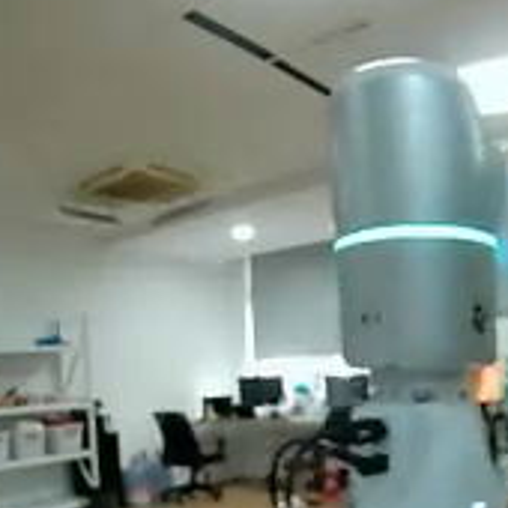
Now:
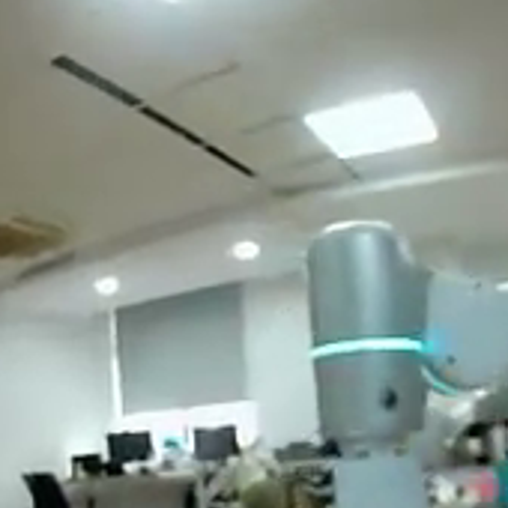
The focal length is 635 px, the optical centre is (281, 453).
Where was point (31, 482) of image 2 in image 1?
[161, 421]
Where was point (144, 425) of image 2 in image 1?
[277, 370]
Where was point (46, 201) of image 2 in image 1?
[181, 149]
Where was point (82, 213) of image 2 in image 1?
[217, 162]
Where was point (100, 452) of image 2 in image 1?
[231, 395]
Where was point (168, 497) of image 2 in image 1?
[297, 442]
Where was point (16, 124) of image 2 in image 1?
[150, 75]
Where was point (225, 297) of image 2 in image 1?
hidden
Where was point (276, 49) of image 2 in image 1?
[405, 6]
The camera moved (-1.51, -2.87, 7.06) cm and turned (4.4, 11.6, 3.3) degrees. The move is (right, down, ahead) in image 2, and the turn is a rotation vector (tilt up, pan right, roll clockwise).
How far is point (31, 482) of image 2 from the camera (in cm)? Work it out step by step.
In image 1: (161, 421)
Lens distortion: too large to triangulate
Estimated depth ≈ 532.0 cm
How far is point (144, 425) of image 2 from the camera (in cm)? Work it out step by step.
In image 1: (277, 370)
Lens distortion: small
With the camera's turn undone = (277, 370) rotated by (-4.4, -11.6, -3.3) degrees = (143, 422)
Parallax in y = 422 - 425 = -3 px, too small to triangulate
Estimated depth ≈ 589.4 cm
